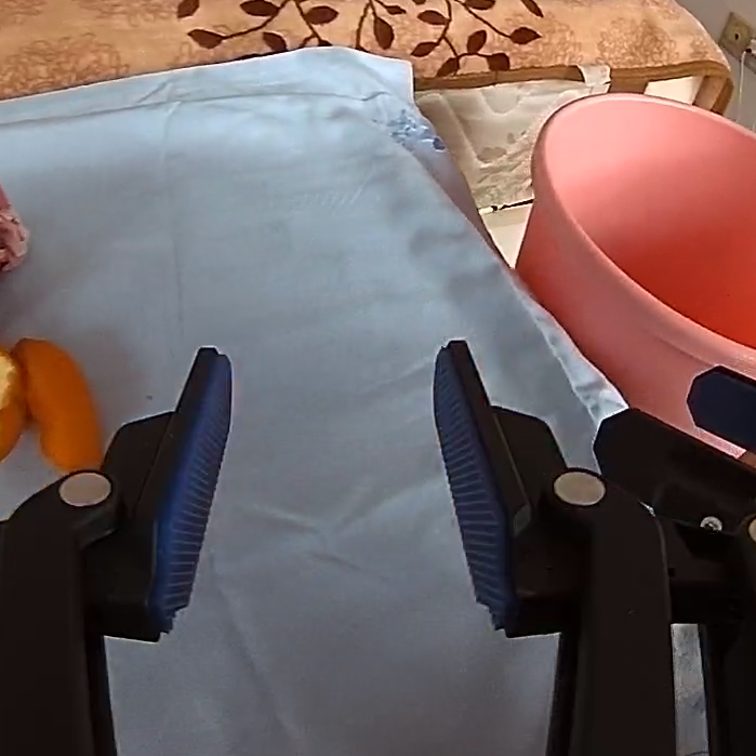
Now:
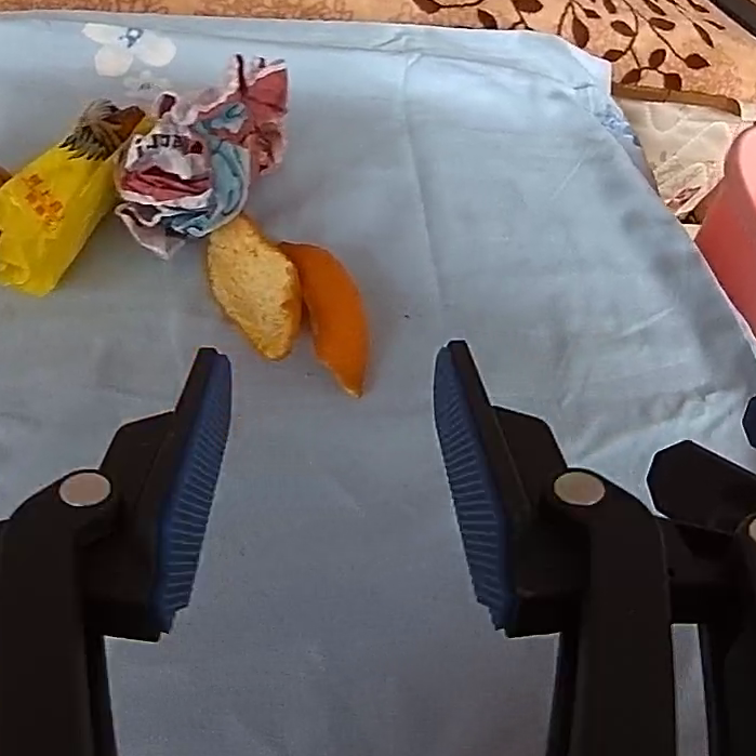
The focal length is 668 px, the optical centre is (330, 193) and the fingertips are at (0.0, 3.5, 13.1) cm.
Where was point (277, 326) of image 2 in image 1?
out of view
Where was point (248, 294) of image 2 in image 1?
out of view
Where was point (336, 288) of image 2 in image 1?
[62, 384]
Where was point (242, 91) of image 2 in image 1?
out of view
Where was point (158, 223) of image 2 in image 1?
out of view
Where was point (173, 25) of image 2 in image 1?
out of view
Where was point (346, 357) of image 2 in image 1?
[74, 454]
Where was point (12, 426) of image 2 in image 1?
out of view
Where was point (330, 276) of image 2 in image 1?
[55, 372]
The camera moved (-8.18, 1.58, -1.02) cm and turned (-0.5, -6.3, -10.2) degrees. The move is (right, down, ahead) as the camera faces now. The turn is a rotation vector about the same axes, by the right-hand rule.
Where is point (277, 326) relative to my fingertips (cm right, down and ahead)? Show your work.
Same point in image 1: out of view, so can't triangulate
Depth ≈ 21.4 cm
Right of the camera = (x - centre x) × depth / focal length = (277 - 330) × 21.4 / 668 = -1.7 cm
Down from the camera = (y - centre y) × depth / focal length = (326 - 193) × 21.4 / 668 = 4.3 cm
From the fingertips = (right, down, depth) - fingertips = (-1.7, 4.3, 21.4) - (0.0, 3.5, 13.1) = (-1.7, 0.8, 8.3) cm
Between the fingers? no
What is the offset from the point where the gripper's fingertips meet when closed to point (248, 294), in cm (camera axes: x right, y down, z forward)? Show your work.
Same point in image 1: out of view, so can't triangulate
Depth ≈ 22.4 cm
Right of the camera = (x - centre x) × depth / focal length = (248 - 330) × 22.4 / 668 = -2.7 cm
Down from the camera = (y - centre y) × depth / focal length = (294 - 193) × 22.4 / 668 = 3.4 cm
From the fingertips = (right, down, depth) - fingertips = (-2.7, 3.4, 22.4) - (0.0, 3.5, 13.1) = (-2.7, -0.1, 9.3) cm
Between the fingers? no
